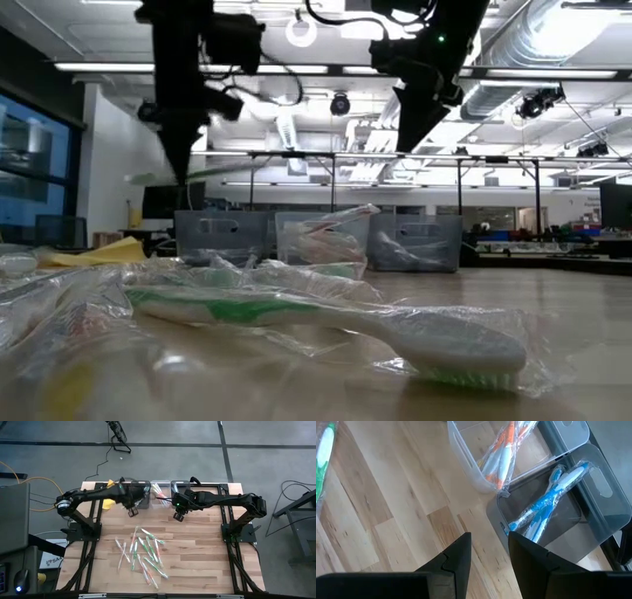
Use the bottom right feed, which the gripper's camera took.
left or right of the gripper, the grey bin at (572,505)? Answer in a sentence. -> Relative to my fingers, the grey bin at (572,505) is on my right.
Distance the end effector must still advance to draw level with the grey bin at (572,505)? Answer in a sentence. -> Along where the gripper points, the separation between its tips and the grey bin at (572,505) is 20.2 cm.
